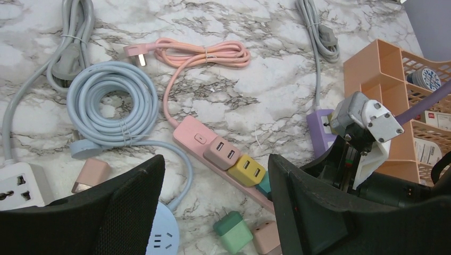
(1) Which side of the purple power strip seen at 323,137, right or left from the camera's view, can a gripper come in from sideways with no risk of bumping the plug seen at 248,172?
Solution: Right
(2) Is the purple power strip seen at 323,137's pixel column index in the image lower than the plug seen at 248,172's?
Solution: No
